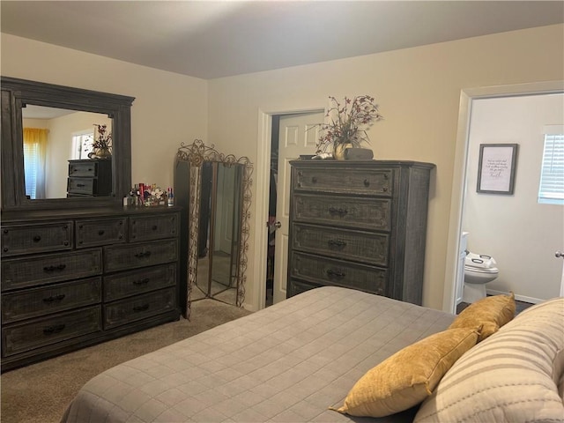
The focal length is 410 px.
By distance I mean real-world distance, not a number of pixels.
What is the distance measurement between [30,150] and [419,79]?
10.1 feet

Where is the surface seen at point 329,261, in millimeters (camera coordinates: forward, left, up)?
(3049, -353, -372)

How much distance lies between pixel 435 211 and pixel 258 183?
71.1 inches

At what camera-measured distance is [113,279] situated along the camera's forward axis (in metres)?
3.29

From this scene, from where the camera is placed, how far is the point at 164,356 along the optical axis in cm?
148

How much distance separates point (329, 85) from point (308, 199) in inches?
43.4

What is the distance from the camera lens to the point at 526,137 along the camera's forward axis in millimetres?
4598

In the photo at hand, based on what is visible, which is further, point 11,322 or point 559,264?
point 559,264

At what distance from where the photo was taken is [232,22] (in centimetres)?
261

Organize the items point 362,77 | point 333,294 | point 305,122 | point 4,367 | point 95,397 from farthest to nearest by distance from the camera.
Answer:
point 305,122, point 362,77, point 4,367, point 333,294, point 95,397

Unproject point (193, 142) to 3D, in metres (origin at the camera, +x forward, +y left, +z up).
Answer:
(4.45, 0.97, 0.76)

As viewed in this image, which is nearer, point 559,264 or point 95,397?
point 95,397

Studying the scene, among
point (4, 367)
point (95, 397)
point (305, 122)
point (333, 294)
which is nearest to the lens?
point (95, 397)

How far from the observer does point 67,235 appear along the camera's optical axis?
2.99 meters

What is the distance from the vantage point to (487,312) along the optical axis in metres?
1.56

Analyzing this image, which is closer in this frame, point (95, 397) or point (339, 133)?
point (95, 397)

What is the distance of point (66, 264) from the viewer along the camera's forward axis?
3006 mm

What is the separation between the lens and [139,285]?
3496 millimetres

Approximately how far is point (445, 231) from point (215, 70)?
2634 millimetres

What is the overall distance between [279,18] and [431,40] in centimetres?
112

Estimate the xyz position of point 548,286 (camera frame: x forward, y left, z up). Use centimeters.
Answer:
(453, -296, -84)

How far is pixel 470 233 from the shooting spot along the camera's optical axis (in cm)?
507

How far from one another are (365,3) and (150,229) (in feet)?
7.93
